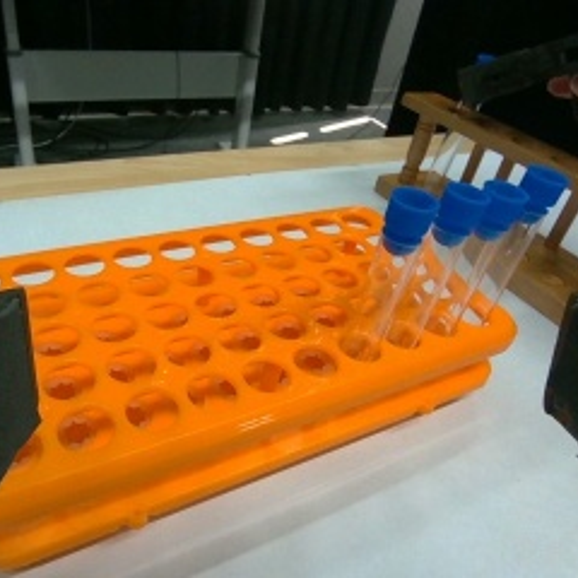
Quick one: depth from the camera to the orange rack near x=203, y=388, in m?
~0.194m
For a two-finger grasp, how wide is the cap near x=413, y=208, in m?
~0.014m
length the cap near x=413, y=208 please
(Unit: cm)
~2.3cm
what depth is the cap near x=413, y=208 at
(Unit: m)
~0.169m
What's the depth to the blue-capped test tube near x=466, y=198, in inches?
~7.4in
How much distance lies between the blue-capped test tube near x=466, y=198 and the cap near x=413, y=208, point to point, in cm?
~3.3cm
